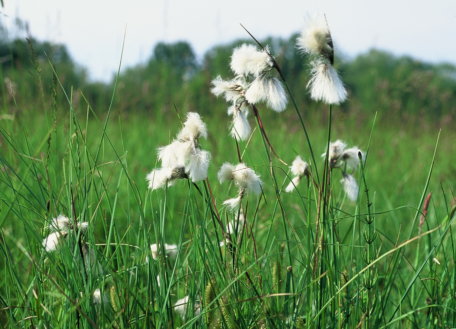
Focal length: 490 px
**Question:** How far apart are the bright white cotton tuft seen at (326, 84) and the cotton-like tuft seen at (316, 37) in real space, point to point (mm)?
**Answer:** Estimated: 39 mm.

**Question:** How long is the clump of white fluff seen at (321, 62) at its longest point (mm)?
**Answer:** I'd guess 75 mm.

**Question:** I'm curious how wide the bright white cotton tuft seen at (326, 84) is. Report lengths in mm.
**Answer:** 27 mm, roughly.

